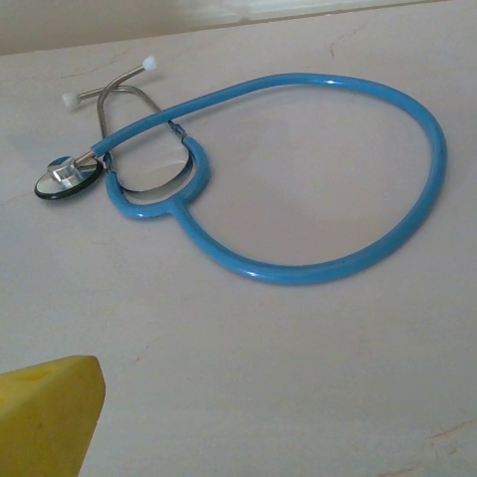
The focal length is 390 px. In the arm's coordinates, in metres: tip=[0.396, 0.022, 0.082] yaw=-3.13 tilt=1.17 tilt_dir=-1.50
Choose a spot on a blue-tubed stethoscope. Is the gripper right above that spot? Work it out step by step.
Blue-tubed stethoscope: at (304, 274)
Going straight down, the gripper lands at: (318, 445)
Gap right in the image ≈ -0.004 m
Gap up in the image ≈ 0.075 m
Image right, in the arm's axes = (cos(yaw), sin(yaw)) = (cos(-3.13), sin(-3.13)) = (-1.000, -0.012)
Image up, in the arm's axes = (-sin(yaw), cos(yaw)) = (0.012, -1.000)
Move = gap right × image right + gap up × image up = -0.004 × (-1.000, -0.012) + 0.075 × (0.012, -1.000) = (0.005, -0.075) m
Goal = tip + move = (0.396, 0.022) + (0.005, -0.075) = (0.401, -0.053) m
Length of the move = √(0.005² + (-0.075)²) = 0.075 m
Lined up (within 0.02 m)? 0.075 ≥ 0.02, so no
